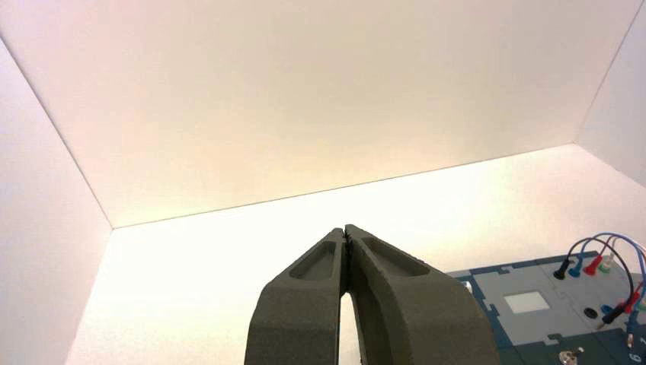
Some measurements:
### How far would I have to move to get from the point at (196, 230) to the point at (554, 190) in a straight line? (in millimetres)
753

### If I'm looking through this camera, how far away is the point at (87, 284)? (in millimetres)
541

### Please determine whether the point at (554, 190) is closer to the camera than the point at (105, 311). Answer yes or no.
no

### Give the 3D distance separating the point at (87, 284) and the point at (267, 228). (in millimetres)
311

### Under 450 millimeters from the camera, the point at (267, 228)? Answer yes or no.
no

